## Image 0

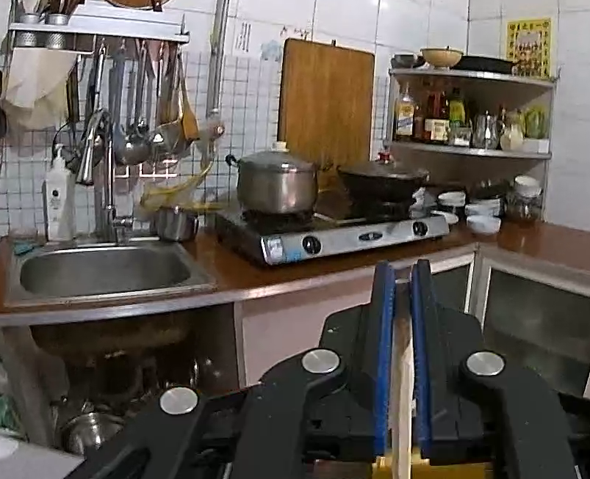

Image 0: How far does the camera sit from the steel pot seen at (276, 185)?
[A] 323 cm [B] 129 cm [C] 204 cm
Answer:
[B] 129 cm
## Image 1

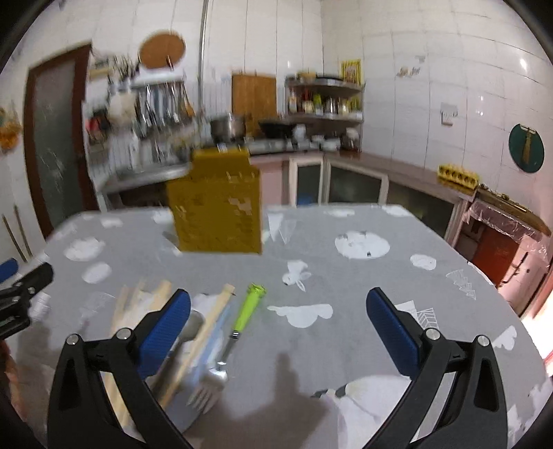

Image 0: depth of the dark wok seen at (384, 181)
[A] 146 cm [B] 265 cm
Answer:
[A] 146 cm
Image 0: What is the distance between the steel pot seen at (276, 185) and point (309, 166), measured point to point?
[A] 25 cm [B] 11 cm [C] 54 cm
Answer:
[B] 11 cm
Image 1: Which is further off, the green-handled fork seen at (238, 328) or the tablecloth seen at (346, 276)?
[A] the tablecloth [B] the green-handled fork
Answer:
[A] the tablecloth
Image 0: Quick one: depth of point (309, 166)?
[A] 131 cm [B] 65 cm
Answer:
[A] 131 cm
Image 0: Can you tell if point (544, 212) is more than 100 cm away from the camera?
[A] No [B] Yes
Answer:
[B] Yes
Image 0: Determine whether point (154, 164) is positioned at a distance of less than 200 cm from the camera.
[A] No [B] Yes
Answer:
[B] Yes
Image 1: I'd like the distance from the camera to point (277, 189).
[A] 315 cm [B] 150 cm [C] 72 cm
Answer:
[B] 150 cm
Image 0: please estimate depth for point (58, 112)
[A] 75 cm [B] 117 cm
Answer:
[B] 117 cm
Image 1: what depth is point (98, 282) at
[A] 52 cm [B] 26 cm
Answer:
[B] 26 cm
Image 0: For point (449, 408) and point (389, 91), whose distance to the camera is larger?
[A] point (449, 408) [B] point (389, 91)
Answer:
[B] point (389, 91)
